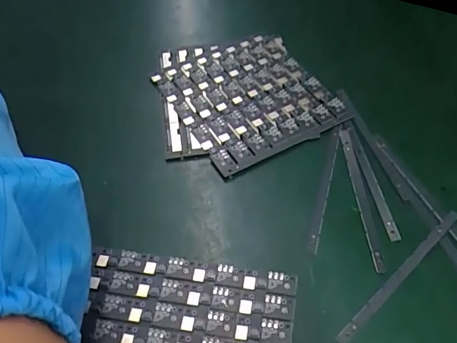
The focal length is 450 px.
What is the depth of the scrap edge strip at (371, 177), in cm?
25.2
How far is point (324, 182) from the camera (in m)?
0.248
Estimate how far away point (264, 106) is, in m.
0.290
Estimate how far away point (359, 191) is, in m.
0.244
